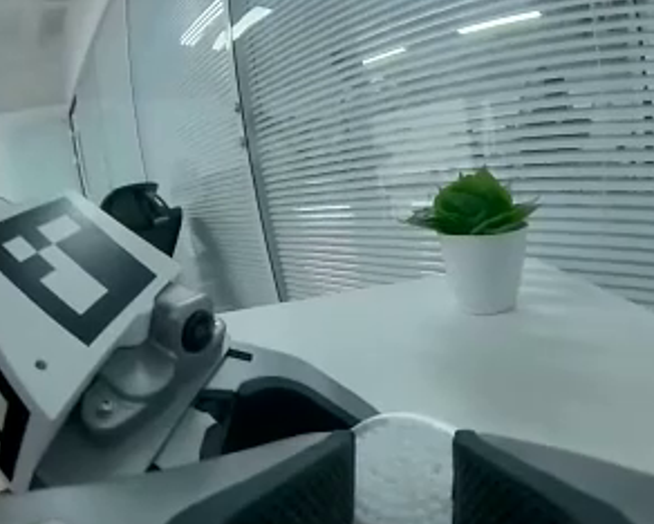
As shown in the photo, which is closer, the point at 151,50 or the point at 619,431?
the point at 619,431

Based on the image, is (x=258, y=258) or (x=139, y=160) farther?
(x=139, y=160)

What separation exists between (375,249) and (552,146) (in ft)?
1.558

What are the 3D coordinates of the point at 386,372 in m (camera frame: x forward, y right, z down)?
(0.299, 0.052, 0.102)

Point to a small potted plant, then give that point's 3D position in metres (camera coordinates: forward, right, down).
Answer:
(478,242), at (0.323, 0.154, -0.020)

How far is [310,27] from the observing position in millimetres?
775

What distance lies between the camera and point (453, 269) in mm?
365

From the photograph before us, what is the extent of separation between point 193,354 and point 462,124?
24.12 inches

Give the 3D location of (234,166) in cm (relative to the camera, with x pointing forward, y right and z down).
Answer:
(118.0, -33.0, -32.9)

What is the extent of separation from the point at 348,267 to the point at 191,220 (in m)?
1.013

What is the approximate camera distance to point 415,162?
67.9 centimetres

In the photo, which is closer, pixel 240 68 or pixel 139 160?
pixel 240 68

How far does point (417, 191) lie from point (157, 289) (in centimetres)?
64.1

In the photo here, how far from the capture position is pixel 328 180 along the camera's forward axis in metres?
0.883

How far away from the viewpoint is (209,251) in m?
1.564

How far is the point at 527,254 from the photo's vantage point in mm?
545

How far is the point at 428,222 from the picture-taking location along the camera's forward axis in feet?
1.193

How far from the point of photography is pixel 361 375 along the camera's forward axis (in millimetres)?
305
